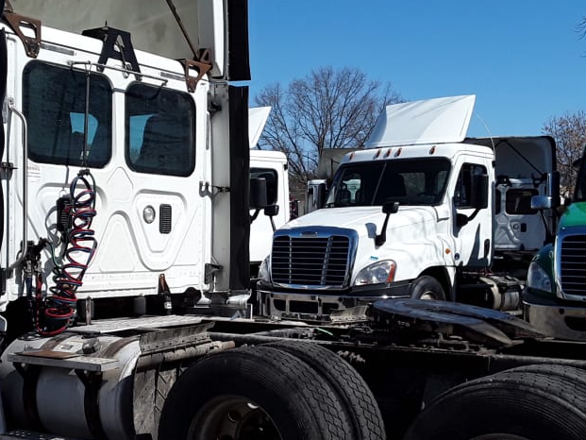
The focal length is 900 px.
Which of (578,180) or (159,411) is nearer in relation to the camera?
(159,411)

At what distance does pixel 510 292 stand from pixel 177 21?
774cm

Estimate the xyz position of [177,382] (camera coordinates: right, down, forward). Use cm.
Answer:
(-64, 90, 492)

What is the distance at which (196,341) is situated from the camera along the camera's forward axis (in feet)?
18.9

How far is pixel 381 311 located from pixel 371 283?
5.82m

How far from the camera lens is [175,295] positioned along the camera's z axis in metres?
6.96

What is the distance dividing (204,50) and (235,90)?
39 centimetres

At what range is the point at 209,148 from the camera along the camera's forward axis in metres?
7.18

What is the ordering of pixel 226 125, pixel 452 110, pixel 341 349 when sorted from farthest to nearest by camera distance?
1. pixel 452 110
2. pixel 226 125
3. pixel 341 349

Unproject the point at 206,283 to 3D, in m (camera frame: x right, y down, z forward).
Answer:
(-0.69, 0.51, 7.12)

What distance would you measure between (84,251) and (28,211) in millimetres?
489

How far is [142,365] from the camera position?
5.29 metres

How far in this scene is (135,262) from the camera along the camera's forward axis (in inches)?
257

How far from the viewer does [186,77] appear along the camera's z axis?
22.8ft

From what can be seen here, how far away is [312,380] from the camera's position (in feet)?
14.6

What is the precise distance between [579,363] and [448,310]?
1.12 meters

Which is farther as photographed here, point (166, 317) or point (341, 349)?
point (166, 317)

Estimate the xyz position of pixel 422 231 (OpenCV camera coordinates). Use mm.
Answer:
(1666, 157, 11706)

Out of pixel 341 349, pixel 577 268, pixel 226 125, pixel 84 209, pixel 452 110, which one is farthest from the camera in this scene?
pixel 452 110

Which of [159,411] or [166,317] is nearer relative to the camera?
[159,411]

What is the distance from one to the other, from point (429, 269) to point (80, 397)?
7.18m

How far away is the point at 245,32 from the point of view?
7.27 m

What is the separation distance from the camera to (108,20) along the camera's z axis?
23.4ft
